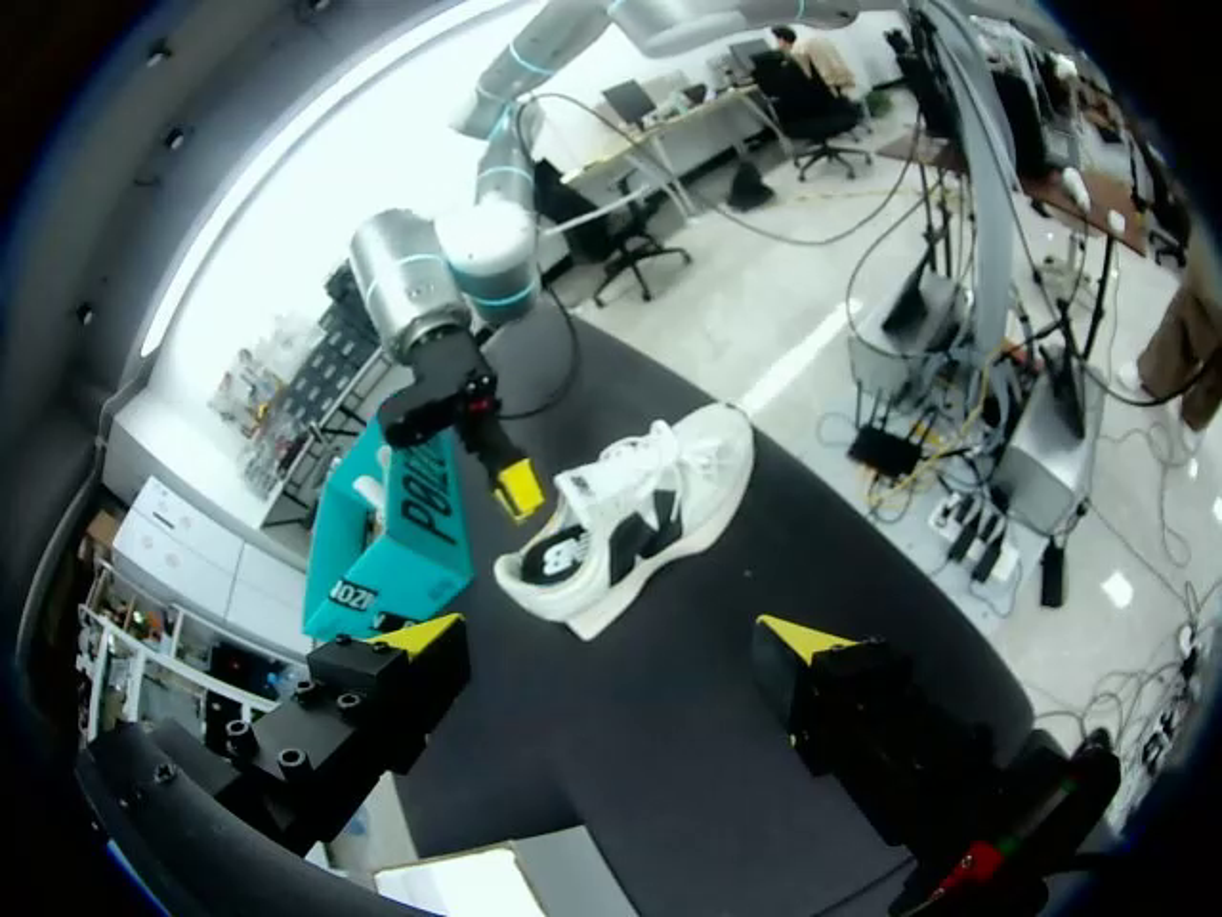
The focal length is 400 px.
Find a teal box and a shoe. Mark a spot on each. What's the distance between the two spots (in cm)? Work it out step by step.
Teal box: at (409, 574), depth ≈ 48.5 cm
Shoe: at (659, 495), depth ≈ 36.6 cm
Difference in the image plane ≈ 33.9 cm
Depth difference = 48.5 − 36.6 = 11.9 cm
Distance = √(difference in the image plane² + depth difference²) = √(33.9² + 11.9²) = 35.9 cm
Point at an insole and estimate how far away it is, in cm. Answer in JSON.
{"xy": [558, 554], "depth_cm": 37.7}
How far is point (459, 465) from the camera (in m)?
0.74
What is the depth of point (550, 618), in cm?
37.4
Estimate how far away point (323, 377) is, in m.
2.31
